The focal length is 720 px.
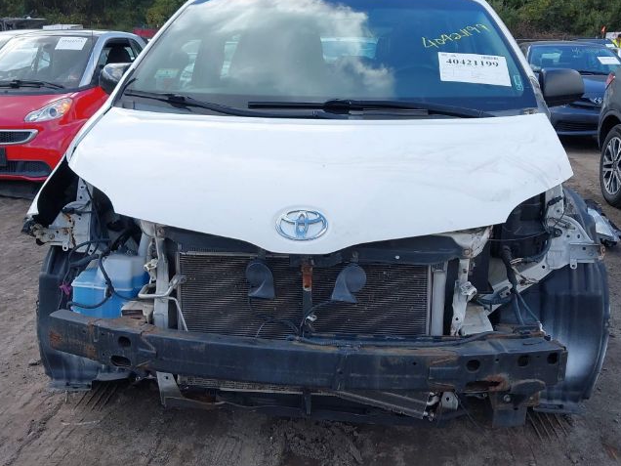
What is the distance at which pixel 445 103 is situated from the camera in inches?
135

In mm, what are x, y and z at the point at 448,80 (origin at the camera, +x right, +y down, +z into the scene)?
(689, -760, 3573)

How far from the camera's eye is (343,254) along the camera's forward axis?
8.83 ft

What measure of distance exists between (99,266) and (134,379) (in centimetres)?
58

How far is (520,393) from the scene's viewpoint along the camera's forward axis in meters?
2.64

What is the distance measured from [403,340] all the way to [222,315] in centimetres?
71

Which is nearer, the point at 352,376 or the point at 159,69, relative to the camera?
the point at 352,376

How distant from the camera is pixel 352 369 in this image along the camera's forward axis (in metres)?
2.57

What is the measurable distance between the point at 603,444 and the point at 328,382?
1503 millimetres

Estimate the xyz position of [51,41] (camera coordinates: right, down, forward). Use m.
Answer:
(-3.11, -2.29, 8.57)

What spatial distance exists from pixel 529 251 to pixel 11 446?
243cm

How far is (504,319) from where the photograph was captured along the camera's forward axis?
296 centimetres

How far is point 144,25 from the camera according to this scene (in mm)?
45291

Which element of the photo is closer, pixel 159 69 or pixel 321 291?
pixel 321 291

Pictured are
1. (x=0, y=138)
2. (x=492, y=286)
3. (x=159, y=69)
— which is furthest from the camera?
(x=0, y=138)

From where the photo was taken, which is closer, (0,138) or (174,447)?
(174,447)

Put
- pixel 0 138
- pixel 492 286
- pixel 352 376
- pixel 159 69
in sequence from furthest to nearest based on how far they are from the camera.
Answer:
1. pixel 0 138
2. pixel 159 69
3. pixel 492 286
4. pixel 352 376

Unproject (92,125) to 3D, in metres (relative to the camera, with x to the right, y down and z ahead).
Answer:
(-1.05, -0.52, 3.46)

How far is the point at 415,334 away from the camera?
2.81m

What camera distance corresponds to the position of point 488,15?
4138 mm

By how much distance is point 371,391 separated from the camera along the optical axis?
8.86 ft

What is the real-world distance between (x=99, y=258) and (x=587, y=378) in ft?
7.09

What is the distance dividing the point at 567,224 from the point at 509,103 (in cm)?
78
